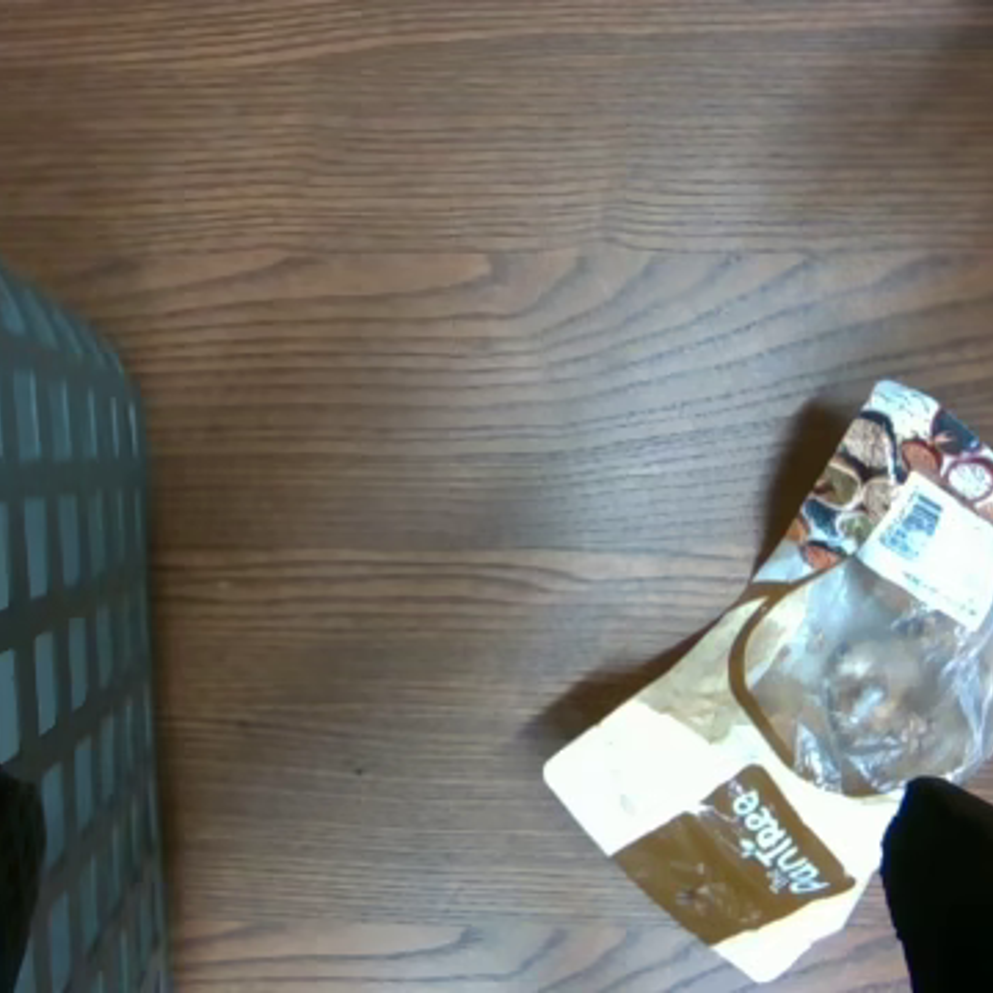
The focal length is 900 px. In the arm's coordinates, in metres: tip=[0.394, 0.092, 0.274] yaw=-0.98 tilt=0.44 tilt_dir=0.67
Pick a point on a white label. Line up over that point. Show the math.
White label: at (930, 550)
Going straight down, the gripper lands at: (472, 567)
Gap right in the image ≈ 0.165 m
Gap up in the image ≈ 0.014 m
Image right, in the arm's axes = (cos(yaw), sin(yaw)) = (cos(-0.98), sin(-0.98)) = (0.557, -0.830)
Image up, in the arm's axes = (-sin(yaw), cos(yaw)) = (0.830, 0.557)
Move = gap right × image right + gap up × image up = 0.165 × (0.557, -0.830) + 0.014 × (0.830, 0.557) = (0.104, -0.129) m
New position = tip + move = (0.394, 0.092) + (0.104, -0.129) = (0.498, -0.037) m
Distance to move = √(0.104² + (-0.129)²) = 0.166 m
Lined up already (within 0.02 m)? 0.166 ≥ 0.02, so no
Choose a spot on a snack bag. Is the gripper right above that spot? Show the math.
Snack bag: at (856, 685)
Going straight down, the gripper lands at: (472, 567)
Gap right in the image ≈ 0.145 m
Gap up in the image ≈ -0.038 m
Image right, in the arm's axes = (cos(yaw), sin(yaw)) = (cos(-0.98), sin(-0.98)) = (0.557, -0.830)
Image up, in the arm's axes = (-sin(yaw), cos(yaw)) = (0.830, 0.557)
Move = gap right × image right + gap up × image up = 0.145 × (0.557, -0.830) + (-0.038) × (0.830, 0.557) = (0.049, -0.142) m
New position = tip + move = (0.394, 0.092) + (0.049, -0.142) = (0.443, -0.050) m
Distance to move = √(0.049² + (-0.142)²) = 0.150 m
Lined up (within 0.02 m)? 0.150 ≥ 0.02, so no
